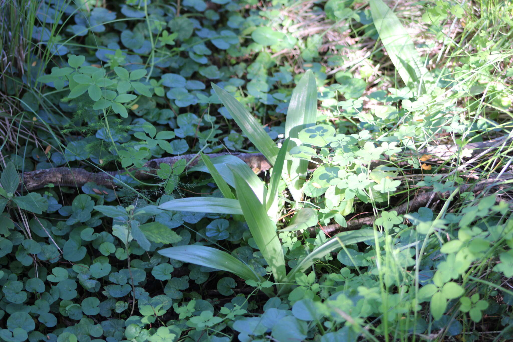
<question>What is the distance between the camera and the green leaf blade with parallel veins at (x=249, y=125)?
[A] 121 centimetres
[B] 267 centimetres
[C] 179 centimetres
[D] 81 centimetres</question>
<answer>D</answer>
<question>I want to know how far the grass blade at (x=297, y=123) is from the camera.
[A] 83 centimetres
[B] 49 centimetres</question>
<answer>A</answer>
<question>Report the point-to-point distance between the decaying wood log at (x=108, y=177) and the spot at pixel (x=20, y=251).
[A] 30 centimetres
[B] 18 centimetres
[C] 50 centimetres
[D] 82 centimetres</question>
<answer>B</answer>
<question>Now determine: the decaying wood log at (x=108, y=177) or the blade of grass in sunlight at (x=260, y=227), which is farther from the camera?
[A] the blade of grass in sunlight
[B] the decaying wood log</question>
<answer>B</answer>
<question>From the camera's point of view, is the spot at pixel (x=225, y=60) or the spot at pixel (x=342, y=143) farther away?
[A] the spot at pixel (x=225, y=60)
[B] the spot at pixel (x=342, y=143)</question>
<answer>A</answer>
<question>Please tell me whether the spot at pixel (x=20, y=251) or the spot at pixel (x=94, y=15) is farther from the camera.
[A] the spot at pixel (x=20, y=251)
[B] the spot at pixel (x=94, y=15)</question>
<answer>B</answer>
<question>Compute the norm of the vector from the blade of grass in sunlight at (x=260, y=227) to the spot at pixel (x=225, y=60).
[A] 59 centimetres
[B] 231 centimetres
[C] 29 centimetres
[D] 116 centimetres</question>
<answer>A</answer>
